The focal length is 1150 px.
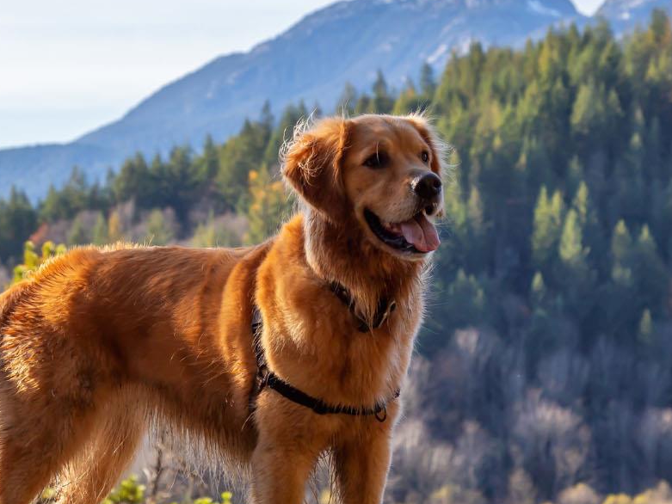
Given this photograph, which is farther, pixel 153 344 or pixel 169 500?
pixel 169 500

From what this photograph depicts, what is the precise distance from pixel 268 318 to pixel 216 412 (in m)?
0.53

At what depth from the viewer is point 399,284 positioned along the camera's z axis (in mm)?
4351

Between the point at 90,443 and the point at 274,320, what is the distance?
4.12 ft

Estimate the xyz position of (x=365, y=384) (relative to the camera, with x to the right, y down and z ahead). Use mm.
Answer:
(107, 492, 4296)

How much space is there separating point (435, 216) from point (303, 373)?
2.49ft

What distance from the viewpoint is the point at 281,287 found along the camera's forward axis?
173 inches

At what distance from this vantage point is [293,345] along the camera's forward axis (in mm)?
4284

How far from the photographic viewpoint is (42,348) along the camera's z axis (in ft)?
16.2

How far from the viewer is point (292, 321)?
4307mm

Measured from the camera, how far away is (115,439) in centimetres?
526

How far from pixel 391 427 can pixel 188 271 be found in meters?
1.08

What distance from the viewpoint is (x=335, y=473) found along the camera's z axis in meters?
4.51

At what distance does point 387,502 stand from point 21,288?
69.4 meters

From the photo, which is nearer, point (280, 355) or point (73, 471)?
point (280, 355)

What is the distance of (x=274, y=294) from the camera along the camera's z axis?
174 inches

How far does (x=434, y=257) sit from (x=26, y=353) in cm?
184

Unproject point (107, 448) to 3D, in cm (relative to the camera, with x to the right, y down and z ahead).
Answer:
(-107, 92, 528)

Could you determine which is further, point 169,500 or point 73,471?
point 169,500

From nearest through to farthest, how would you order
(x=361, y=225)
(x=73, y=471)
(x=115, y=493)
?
(x=361, y=225) → (x=73, y=471) → (x=115, y=493)

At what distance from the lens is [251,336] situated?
4.48 m

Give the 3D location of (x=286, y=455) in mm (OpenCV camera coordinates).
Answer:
(-182, 753, 4239)

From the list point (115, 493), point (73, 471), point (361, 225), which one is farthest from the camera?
point (115, 493)
